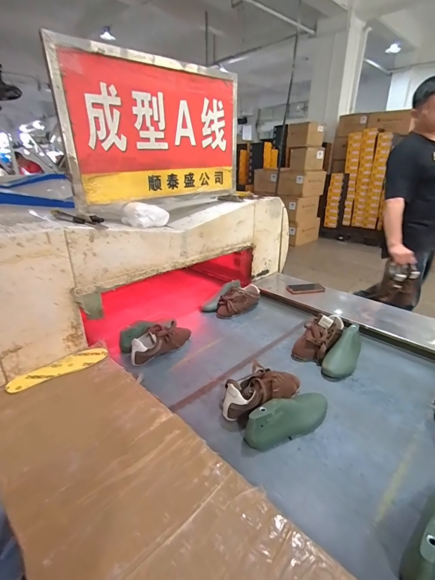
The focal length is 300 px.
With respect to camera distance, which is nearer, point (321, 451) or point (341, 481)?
point (341, 481)

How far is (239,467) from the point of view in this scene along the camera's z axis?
65.5 cm

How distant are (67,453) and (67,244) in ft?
1.733

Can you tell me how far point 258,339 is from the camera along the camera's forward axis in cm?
110.5

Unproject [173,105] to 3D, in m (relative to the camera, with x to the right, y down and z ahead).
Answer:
(-0.161, -0.680, 1.095)

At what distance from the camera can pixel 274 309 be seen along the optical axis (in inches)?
53.35

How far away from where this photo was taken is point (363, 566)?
485 millimetres

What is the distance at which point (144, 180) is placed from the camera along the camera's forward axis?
3.553 ft

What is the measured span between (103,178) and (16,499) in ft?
2.835

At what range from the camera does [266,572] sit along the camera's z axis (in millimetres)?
442

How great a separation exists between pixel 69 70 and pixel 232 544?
116.8 centimetres

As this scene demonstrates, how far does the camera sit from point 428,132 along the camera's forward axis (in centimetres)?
176.6

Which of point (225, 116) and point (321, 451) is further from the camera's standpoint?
point (225, 116)

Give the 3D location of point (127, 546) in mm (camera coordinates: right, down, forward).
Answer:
(-143, 407, 473)

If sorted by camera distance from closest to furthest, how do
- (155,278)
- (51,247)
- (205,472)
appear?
1. (205,472)
2. (51,247)
3. (155,278)

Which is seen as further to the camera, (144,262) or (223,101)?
(223,101)

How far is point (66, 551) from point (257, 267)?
127.3cm

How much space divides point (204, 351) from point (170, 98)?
0.919 m

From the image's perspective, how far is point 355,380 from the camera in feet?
2.947

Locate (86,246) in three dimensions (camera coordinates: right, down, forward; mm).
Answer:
(-389, -130, 885)

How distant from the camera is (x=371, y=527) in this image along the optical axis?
1.757ft

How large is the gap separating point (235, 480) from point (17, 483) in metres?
0.420

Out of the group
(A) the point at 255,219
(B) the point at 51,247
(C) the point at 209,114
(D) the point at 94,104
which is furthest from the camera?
(A) the point at 255,219
